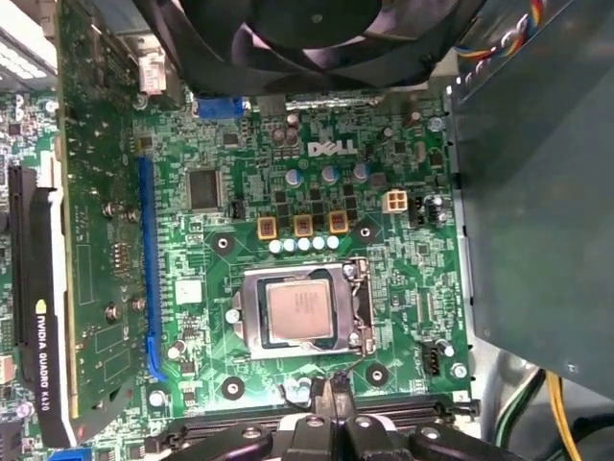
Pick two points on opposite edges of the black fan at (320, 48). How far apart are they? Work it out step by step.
Physical size ~ 9.4 cm
Edge pixels: (165, 48), (449, 48)
Size in the image = 449 - 165 = 284 px
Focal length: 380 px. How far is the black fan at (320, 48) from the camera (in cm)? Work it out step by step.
Depth = focal length * physical size / size in the image = 380 * 9.4 / 284 = 12.6 cm
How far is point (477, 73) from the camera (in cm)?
18.4
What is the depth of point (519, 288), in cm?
16.6
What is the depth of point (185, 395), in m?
0.19
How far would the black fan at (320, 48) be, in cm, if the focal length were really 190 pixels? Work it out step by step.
Depth = focal length * physical size / size in the image = 190 * 9.4 / 284 = 6.3 cm
